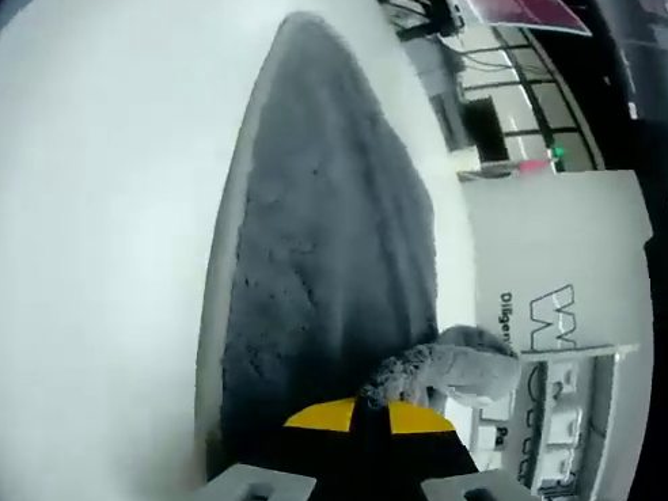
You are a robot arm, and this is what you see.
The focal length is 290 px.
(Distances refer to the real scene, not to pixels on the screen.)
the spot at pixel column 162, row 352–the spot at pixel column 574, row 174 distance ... 3.1 m
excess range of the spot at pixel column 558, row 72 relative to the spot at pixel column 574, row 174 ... 0.6 m
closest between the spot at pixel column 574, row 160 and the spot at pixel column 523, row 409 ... The spot at pixel column 523, row 409
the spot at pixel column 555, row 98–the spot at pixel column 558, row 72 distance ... 0.5 m
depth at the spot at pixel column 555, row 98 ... 2.6 m
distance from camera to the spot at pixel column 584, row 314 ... 1.8 m
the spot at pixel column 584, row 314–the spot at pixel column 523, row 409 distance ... 1.0 m
